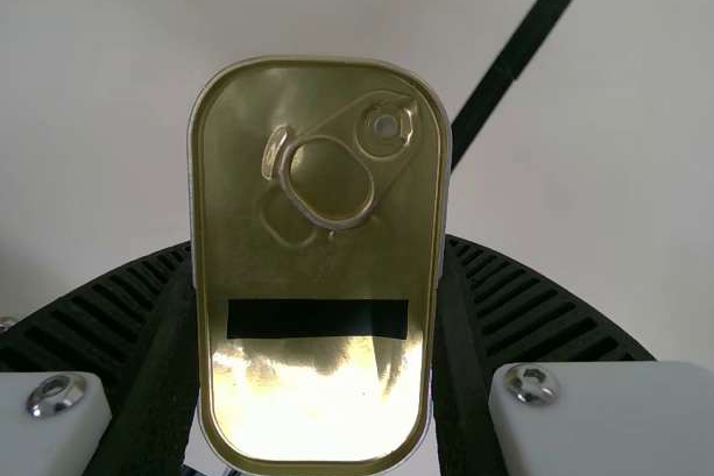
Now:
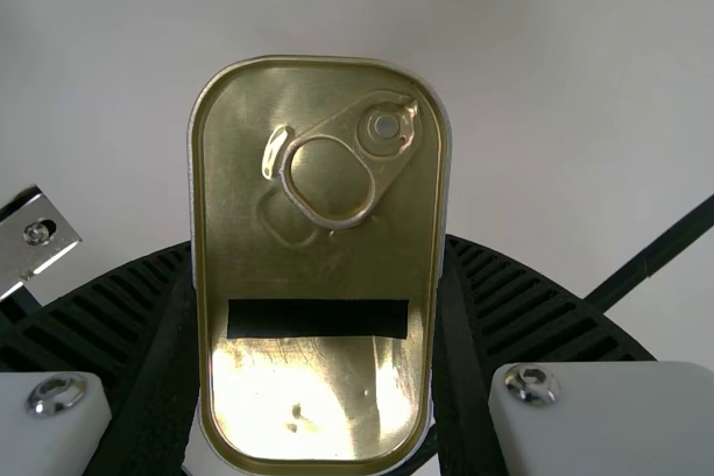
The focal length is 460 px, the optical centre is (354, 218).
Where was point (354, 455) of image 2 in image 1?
moved
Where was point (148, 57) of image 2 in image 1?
out of view
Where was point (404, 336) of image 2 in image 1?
moved
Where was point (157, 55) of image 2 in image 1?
out of view
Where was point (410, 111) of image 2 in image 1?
moved
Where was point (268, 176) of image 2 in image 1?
moved
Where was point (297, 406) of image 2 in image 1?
moved
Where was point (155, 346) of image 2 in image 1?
on the gripper
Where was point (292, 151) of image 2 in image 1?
moved
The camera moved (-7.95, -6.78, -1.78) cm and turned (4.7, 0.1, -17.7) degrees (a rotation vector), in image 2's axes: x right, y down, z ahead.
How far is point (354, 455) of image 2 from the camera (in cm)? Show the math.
In image 1: it moved, so can't triangulate
Depth ≈ 10.5 cm
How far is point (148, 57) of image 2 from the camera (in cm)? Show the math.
In image 1: out of view, so can't triangulate
Depth ≈ 24.4 cm
